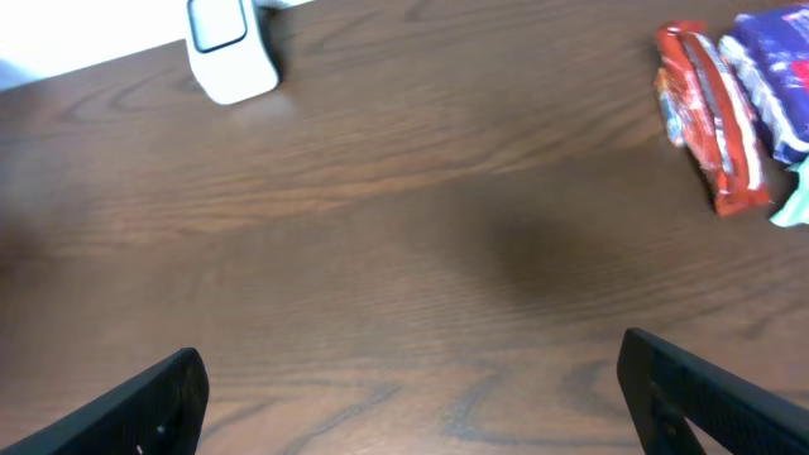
Does the purple packet lie left or right of the jaws?
=> right
What is the projected distance from the fingertips to the purple packet along the approach direction (centimetres)? Just the number.
=> 29.2
up or down in the picture so the gripper points at the purple packet
=> up
